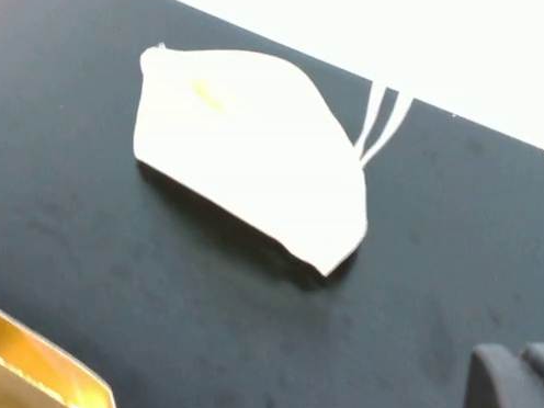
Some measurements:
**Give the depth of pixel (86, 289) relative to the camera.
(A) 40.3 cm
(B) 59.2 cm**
(A) 40.3 cm

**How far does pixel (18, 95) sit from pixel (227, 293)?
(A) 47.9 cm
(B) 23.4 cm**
(B) 23.4 cm

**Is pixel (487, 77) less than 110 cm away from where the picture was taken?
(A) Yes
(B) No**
(A) Yes

